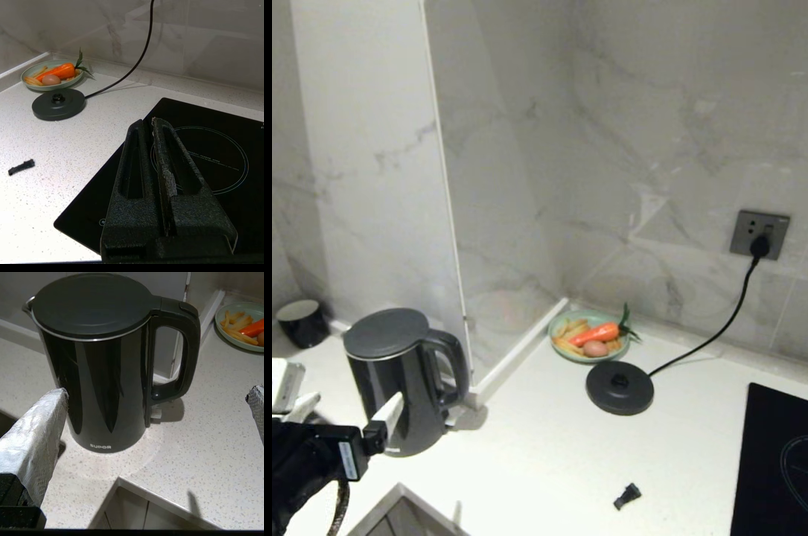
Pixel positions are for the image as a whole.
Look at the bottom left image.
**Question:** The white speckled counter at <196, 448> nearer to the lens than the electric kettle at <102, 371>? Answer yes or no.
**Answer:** No.

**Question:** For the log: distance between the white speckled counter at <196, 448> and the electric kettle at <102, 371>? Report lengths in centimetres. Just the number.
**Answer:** 22.5

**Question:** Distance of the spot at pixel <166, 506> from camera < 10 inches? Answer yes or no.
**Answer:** No.

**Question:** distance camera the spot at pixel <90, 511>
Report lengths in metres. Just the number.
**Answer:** 0.335

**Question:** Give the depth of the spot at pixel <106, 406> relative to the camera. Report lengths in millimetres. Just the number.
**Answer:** 309

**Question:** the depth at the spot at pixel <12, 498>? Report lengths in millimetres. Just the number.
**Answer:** 70

